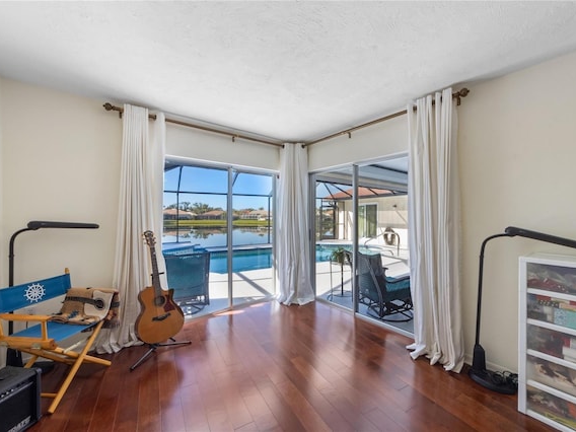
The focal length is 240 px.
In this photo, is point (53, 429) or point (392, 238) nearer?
point (53, 429)

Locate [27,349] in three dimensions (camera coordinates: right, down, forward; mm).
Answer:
(-1885, 971, 1819)

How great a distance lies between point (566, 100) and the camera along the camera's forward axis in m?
1.66

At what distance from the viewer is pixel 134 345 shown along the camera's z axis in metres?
2.57

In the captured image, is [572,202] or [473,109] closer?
[572,202]

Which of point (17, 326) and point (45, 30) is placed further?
point (17, 326)

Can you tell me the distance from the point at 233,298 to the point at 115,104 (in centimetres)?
285

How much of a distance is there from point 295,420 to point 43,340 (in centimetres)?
182

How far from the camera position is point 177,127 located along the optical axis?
3008 millimetres

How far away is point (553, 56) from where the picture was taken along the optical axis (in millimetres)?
1690

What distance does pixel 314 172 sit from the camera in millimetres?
3909

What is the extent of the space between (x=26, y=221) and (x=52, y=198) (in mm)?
268

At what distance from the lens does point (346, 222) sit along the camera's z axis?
3500 millimetres

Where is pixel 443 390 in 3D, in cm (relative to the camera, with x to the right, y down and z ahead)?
(120, 135, 179)

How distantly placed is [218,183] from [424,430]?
333 cm

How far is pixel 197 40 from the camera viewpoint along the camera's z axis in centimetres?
164

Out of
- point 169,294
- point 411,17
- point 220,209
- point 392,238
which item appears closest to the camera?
point 411,17

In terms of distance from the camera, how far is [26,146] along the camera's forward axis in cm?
223

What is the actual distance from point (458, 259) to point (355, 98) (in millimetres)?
1845

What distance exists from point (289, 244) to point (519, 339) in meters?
2.70

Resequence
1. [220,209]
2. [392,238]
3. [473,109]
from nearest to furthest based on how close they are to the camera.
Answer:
1. [473,109]
2. [392,238]
3. [220,209]

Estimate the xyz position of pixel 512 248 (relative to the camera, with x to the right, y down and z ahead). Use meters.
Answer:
(1.86, 0.27, 1.90)

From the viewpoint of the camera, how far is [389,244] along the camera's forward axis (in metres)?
3.02
